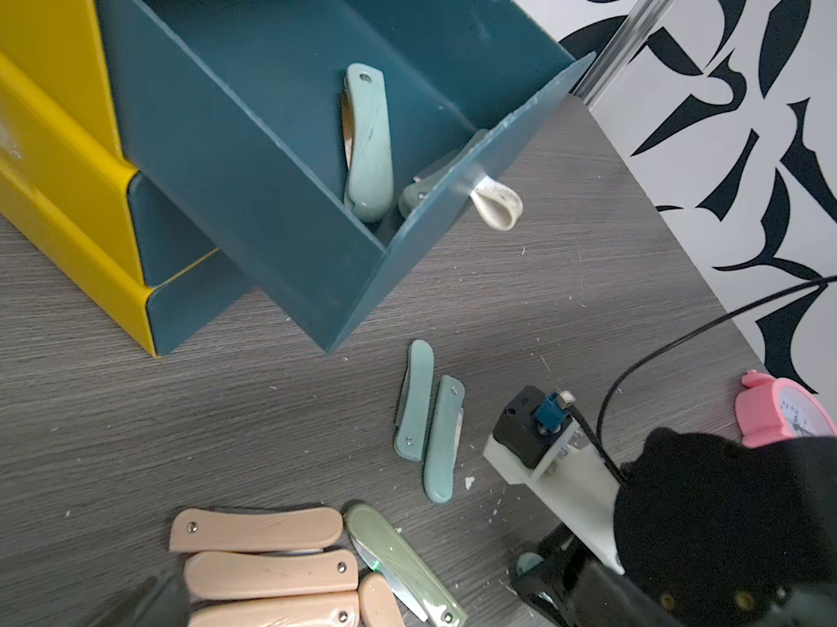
- Is the peach knives in the direction the gripper goes when it moves right in the camera image? Answer in JSON.
- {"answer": "no"}
- Would you disagree or agree that, from the camera's view, the peach knives is not on the gripper's right? Answer in JSON.
- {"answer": "agree"}
